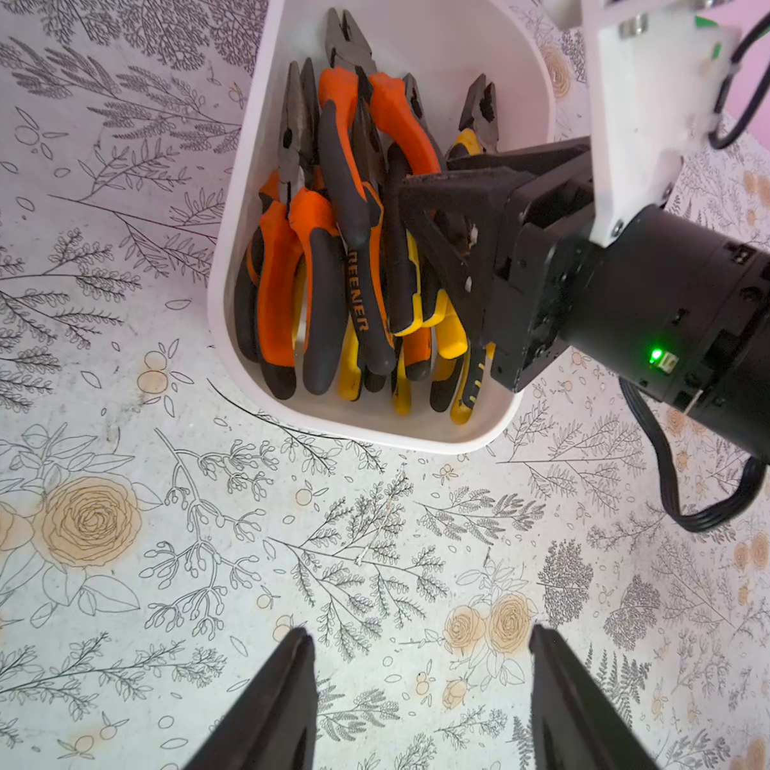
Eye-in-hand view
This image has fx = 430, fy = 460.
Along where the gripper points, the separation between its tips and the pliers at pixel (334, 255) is 0.138 m.
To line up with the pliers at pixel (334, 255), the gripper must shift left.
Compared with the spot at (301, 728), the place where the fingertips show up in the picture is higher.
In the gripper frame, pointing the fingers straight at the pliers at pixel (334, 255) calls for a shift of 0.046 m to the left and 0.054 m up.
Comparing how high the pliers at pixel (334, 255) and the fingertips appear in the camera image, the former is higher.
